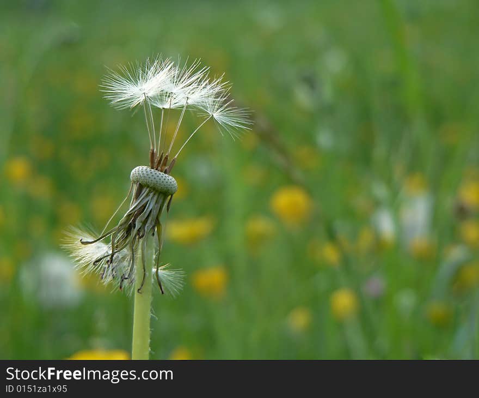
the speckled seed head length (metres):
0.010
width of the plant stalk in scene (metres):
0.003
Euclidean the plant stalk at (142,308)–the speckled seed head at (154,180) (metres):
0.027
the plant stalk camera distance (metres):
0.202
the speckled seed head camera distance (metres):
0.202
